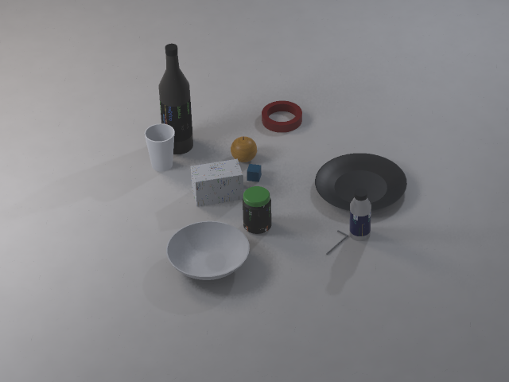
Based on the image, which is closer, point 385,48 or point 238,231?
point 238,231

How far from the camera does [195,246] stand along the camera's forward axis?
359.8cm

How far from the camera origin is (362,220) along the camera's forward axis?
3.57 meters

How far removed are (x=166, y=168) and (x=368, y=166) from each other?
50.0 cm

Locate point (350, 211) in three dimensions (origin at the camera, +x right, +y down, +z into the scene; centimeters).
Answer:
(22.2, 4.7, 357.5)

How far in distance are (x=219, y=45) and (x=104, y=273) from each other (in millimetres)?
940

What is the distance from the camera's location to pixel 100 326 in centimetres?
341.6

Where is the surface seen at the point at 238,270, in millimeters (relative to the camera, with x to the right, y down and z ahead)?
(-37, 184, 3543)

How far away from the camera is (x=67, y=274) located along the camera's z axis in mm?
3549

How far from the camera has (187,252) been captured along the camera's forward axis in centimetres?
358.2

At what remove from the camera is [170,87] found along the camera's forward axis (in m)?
3.75

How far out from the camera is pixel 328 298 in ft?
11.37

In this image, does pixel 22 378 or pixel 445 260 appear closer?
pixel 22 378

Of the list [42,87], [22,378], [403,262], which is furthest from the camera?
[42,87]

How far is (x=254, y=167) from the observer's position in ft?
12.41

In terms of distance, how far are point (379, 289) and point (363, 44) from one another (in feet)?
3.17

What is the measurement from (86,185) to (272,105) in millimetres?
540
